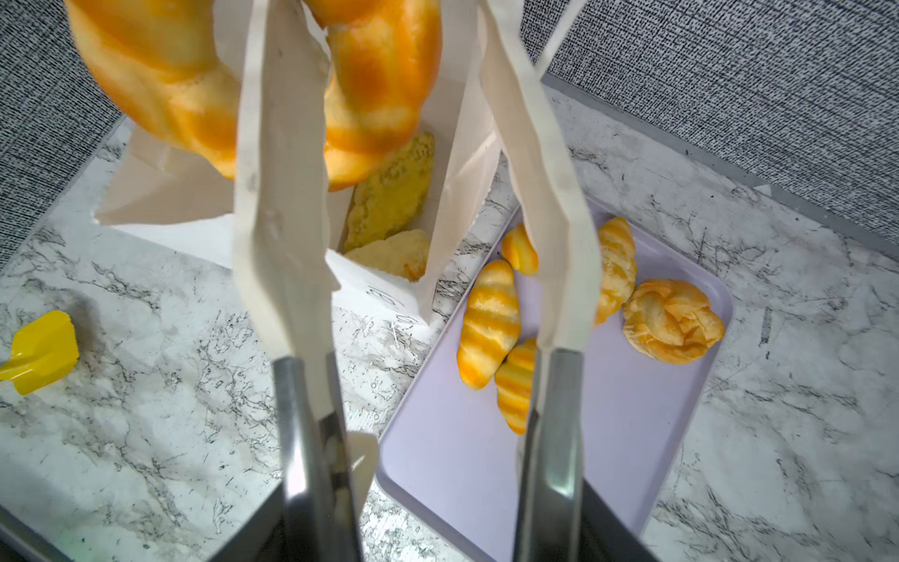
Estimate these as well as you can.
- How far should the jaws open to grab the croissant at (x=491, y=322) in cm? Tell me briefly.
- It's about 5.9 centimetres across.
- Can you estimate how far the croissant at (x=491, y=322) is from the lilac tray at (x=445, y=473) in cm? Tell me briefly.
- Roughly 15.7 centimetres.
